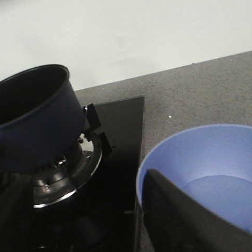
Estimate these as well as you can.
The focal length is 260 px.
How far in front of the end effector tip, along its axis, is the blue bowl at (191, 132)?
~175 millimetres
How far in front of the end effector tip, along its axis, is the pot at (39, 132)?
~198 millimetres
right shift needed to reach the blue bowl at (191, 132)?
yes
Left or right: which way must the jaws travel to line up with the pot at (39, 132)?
left
